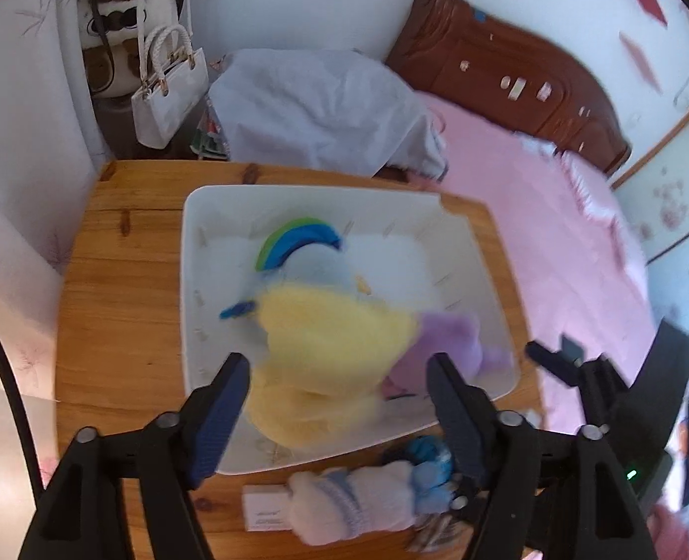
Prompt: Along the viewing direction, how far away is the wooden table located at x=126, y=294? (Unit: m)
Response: 0.263 m

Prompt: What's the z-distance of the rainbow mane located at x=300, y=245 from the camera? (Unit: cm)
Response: 30.4 cm

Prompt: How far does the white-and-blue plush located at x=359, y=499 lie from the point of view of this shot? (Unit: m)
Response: 0.204 m

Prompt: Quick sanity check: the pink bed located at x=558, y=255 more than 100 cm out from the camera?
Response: Nope

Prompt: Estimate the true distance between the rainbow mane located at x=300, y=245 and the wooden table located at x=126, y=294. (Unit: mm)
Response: 196 mm

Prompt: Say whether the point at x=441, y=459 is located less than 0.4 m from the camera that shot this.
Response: Yep

